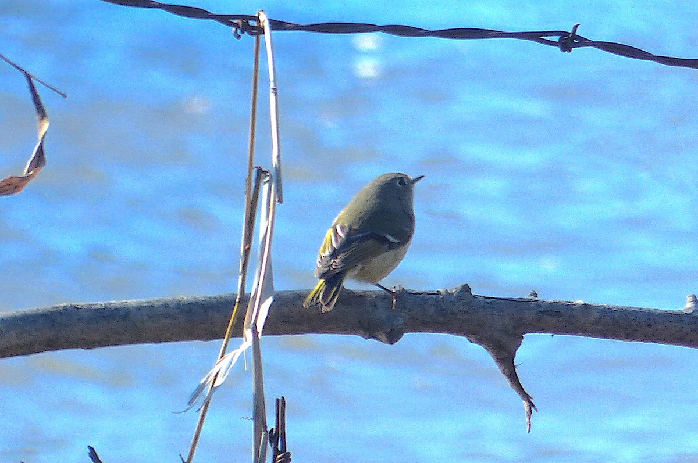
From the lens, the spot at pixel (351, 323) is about 445 mm away.
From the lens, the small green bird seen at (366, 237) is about 604 mm away.
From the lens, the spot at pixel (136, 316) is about 414 mm away.
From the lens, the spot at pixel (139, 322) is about 414 mm away.
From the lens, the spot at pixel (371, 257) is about 594 mm away.
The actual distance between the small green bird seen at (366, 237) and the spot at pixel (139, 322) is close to 212 mm.
